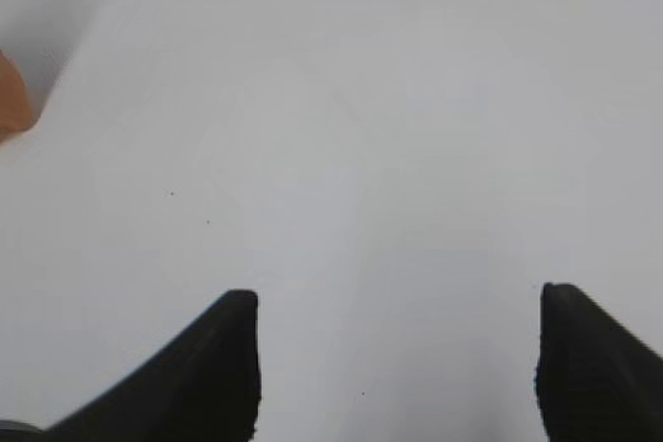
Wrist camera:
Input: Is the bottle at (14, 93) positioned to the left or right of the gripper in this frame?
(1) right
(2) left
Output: (2)
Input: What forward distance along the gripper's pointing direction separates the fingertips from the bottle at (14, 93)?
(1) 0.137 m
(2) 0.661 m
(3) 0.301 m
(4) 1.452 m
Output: (3)
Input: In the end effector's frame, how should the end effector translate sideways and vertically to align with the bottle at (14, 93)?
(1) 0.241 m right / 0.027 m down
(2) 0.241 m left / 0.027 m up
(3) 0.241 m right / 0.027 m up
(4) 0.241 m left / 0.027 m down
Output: (4)
